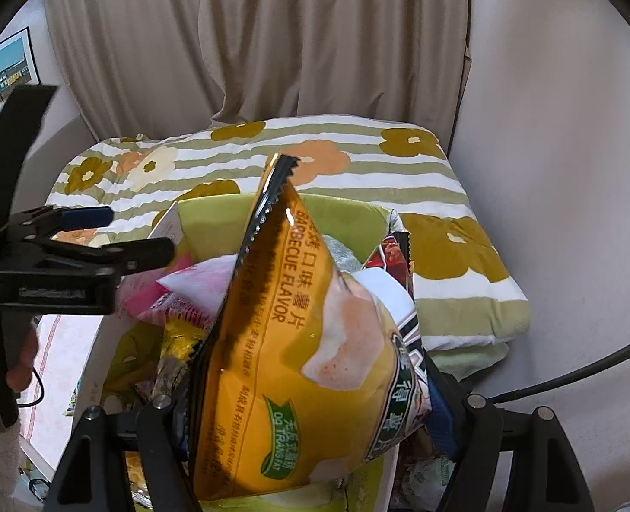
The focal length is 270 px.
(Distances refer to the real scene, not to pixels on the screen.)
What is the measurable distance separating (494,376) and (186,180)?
49.95 inches

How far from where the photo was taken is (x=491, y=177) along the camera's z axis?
0.784 m

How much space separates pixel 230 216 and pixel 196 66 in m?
1.276

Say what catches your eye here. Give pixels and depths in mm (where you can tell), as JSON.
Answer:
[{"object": "black cable", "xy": [577, 375]}, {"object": "yellow barbecue chip bag", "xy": [286, 359], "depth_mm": 67}, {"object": "box", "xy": [212, 208], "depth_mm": 278}]

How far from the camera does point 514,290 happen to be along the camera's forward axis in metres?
0.411

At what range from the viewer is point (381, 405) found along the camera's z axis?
0.228ft

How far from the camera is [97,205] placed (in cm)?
88.3

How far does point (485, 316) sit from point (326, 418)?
47.2 centimetres

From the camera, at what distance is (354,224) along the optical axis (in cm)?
26.7

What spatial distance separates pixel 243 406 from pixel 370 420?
0.039 meters

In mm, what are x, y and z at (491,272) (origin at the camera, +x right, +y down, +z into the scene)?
(361, 27, 455)

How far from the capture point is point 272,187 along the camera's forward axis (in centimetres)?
7.2

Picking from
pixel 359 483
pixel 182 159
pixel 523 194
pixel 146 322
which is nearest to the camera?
pixel 359 483

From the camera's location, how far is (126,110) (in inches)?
46.72

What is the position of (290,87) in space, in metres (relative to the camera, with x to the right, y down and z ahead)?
(-0.124, -0.850, 1.135)

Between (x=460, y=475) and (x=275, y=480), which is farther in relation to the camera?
(x=275, y=480)

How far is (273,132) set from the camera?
1014 millimetres

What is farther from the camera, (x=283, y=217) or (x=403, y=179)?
(x=403, y=179)
